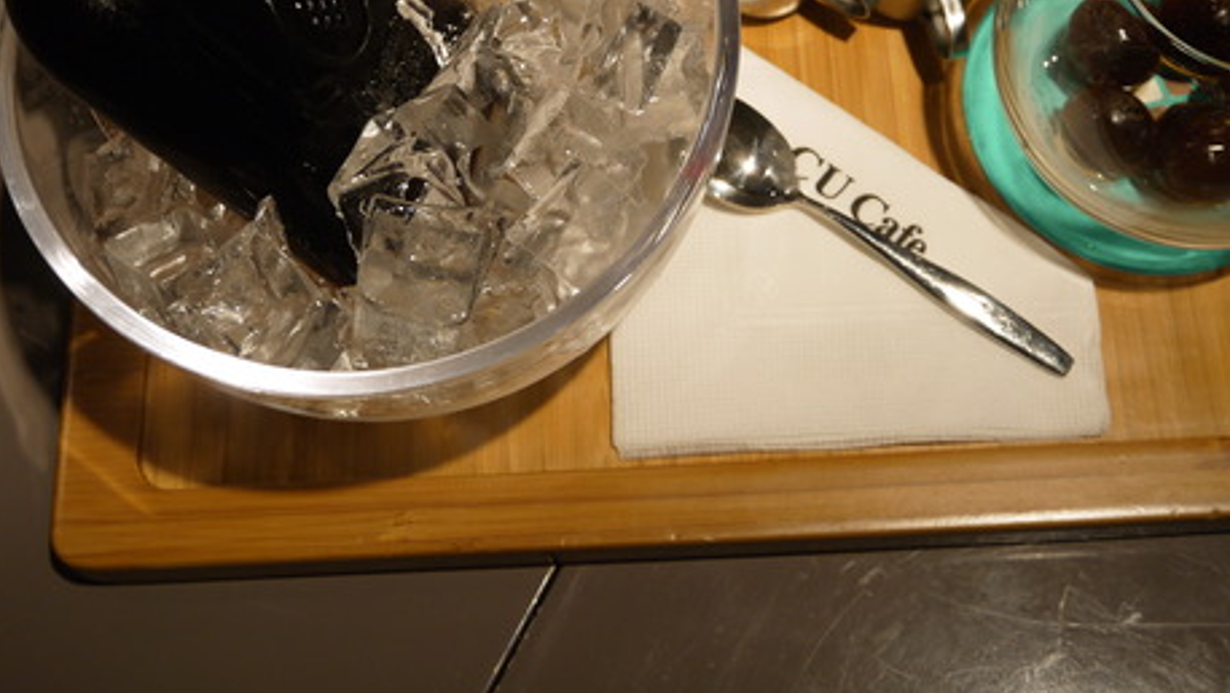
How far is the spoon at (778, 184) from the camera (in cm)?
46.6
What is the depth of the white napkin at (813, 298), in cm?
47.7
